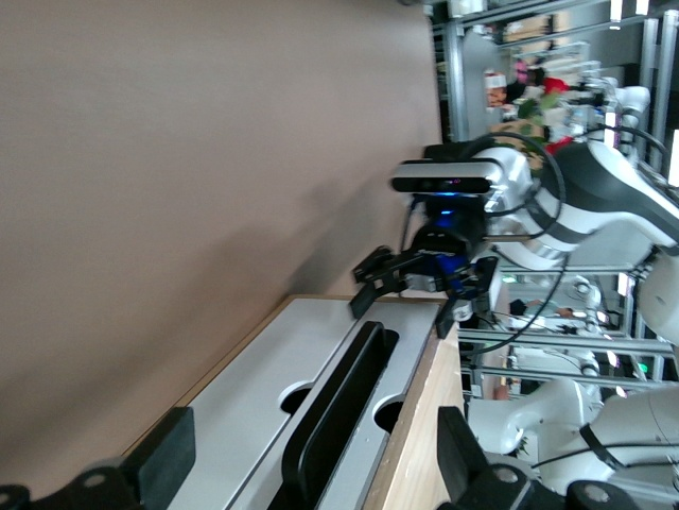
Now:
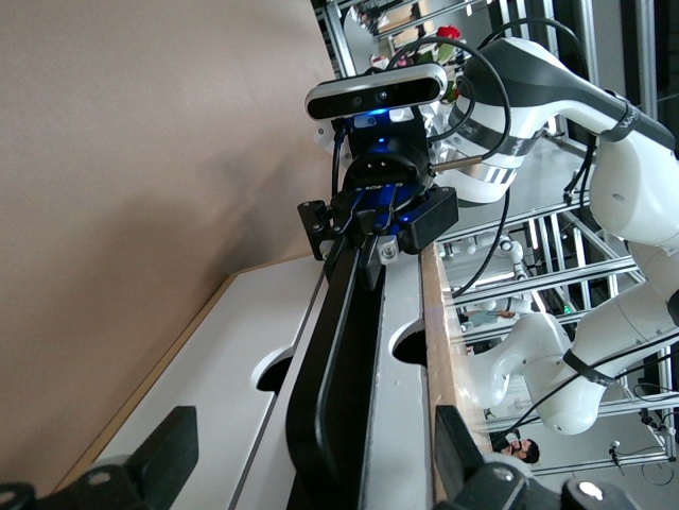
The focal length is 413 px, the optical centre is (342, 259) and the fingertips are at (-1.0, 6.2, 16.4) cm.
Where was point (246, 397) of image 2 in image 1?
[271, 413]
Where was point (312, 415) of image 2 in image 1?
[300, 450]
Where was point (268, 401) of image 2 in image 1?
[284, 421]
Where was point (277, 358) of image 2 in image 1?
[300, 387]
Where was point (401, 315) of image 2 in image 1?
[393, 384]
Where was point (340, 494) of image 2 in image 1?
[304, 504]
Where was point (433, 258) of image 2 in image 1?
[437, 342]
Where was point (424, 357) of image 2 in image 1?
[392, 426]
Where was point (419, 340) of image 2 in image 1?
[398, 409]
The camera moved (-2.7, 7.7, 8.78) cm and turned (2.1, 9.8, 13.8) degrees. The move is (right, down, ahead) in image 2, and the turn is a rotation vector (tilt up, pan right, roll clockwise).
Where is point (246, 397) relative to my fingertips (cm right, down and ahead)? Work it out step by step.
Match in image 1: (271, 413)
Lens distortion: small
With the camera's turn undone = (271, 413) rotated by (-2.1, -9.8, -13.8) degrees = (238, 459)
Parallax in y = 459 − 397 = 62 px
Pixels from centre = 459 − 259 = 200 px
Depth = (focal length × move down − pixels from centre × move ahead) ÷ parallax = (413 × 7.7 − 200 × 8.78) ÷ 62 = (3180.1 − 1756) ÷ 62 = 1424.1 ÷ 62 = 23.0 cm
Right of the camera = (x − centre x) × depth ÷ focal length = (246 − 342) × 23.0 ÷ 413 = -5.3 cm
Down from the camera = (y − centre y) × depth ÷ focal length = (397 − 259) × 23.0 ÷ 413 = 7.7 cm
Offset = (right, down, depth) − fingertips = (-5.3, 7.7, 23.0) − (-1.0, 6.2, 16.4) = (-4.3, 1.5, 6.6) cm
Between the fingers? no
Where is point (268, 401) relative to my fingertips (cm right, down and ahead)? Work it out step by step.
Match in image 1: (284, 421)
Lens distortion: small
With the camera's turn undone = (284, 421) rotated by (-2.1, -9.8, -13.8) degrees = (254, 462)
Parallax in y = 462 − 401 = 61 px
Pixels from centre = 462 − 259 = 203 px
Depth = (focal length × move down − pixels from centre × move ahead) ÷ parallax = (413 × 7.7 − 203 × 8.78) ÷ 61 = (3180.1 − 1782.34) ÷ 61 = 1397.76 ÷ 61 = 22.9 cm
Right of the camera = (x − centre x) × depth ÷ focal length = (268 − 342) × 22.9 ÷ 413 = -4.1 cm
Down from the camera = (y − centre y) × depth ÷ focal length = (401 − 259) × 22.9 ÷ 413 = 7.9 cm
Offset = (right, down, depth) − fingertips = (-4.1, 7.9, 22.9) − (-1.0, 6.2, 16.4) = (-3.1, 1.7, 6.5) cm
Between the fingers? no
